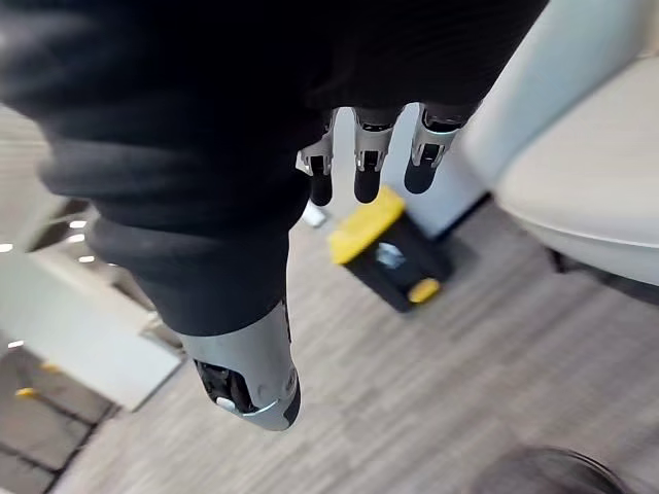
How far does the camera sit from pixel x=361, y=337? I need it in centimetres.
149 cm

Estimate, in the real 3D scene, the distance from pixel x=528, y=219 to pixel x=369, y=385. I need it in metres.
0.85 m

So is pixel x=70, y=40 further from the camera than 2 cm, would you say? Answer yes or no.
Yes

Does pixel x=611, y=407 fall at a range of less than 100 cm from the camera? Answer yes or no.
Yes

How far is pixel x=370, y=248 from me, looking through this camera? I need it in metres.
1.16 m

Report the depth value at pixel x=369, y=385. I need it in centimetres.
120 cm

